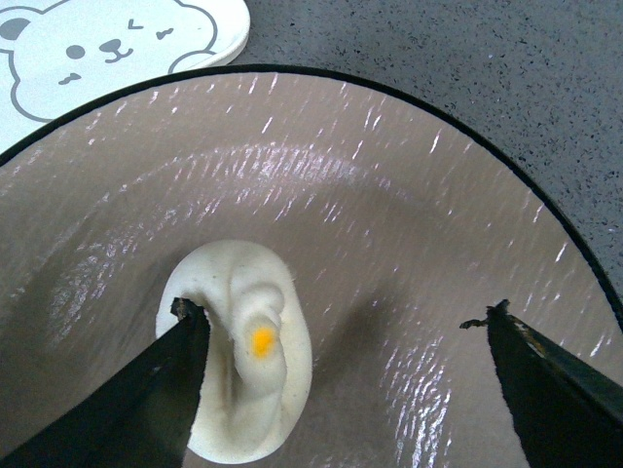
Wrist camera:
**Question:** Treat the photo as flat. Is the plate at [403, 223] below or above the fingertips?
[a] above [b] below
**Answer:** a

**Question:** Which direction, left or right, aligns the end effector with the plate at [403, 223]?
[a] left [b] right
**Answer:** b

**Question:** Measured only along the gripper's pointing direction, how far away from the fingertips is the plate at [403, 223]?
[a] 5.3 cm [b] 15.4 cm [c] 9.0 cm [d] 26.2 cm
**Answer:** a

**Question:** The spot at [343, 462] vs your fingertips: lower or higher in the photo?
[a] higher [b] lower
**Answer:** b

